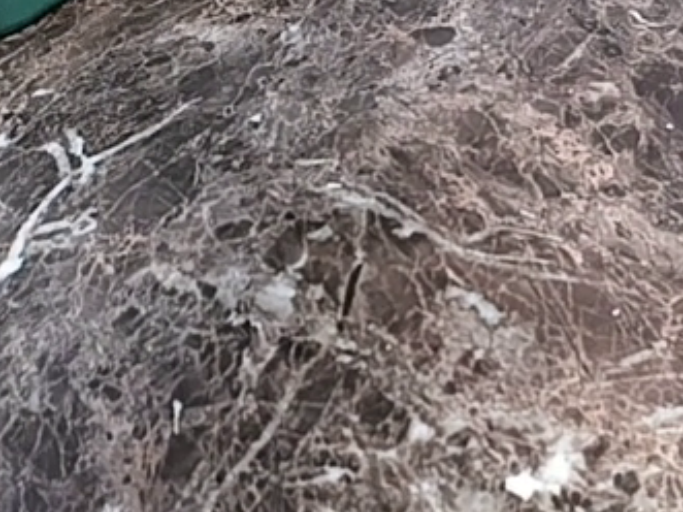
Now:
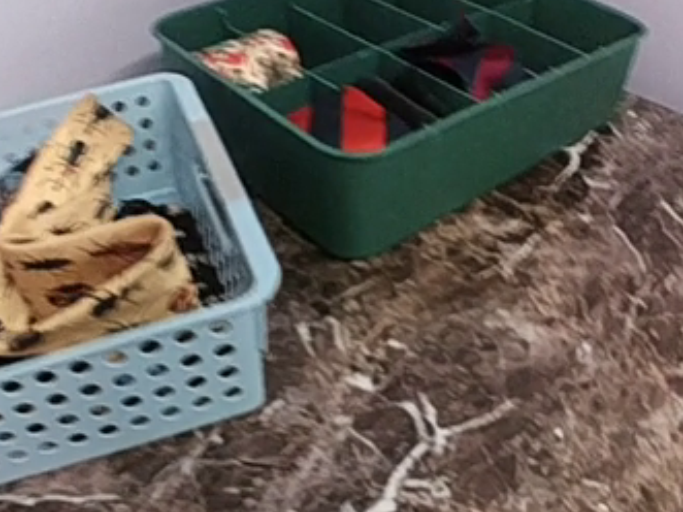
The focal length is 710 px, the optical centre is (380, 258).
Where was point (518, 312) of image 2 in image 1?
[201, 21]
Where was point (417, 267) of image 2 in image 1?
[79, 19]
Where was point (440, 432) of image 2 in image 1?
[88, 161]
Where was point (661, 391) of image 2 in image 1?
[405, 46]
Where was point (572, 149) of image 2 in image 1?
out of view
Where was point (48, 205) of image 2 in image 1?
out of view
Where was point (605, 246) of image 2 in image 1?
out of view
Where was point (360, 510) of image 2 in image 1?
out of view
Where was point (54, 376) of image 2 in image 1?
out of view
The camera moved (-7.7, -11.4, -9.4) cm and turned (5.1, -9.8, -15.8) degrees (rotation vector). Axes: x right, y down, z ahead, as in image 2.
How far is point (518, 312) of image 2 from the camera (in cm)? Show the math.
Match in image 1: (201, 21)
Lens distortion: too large to triangulate
Depth ≈ 38.8 cm
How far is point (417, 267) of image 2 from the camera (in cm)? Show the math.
Match in image 1: (79, 19)
Lens distortion: too large to triangulate
Depth ≈ 41.4 cm
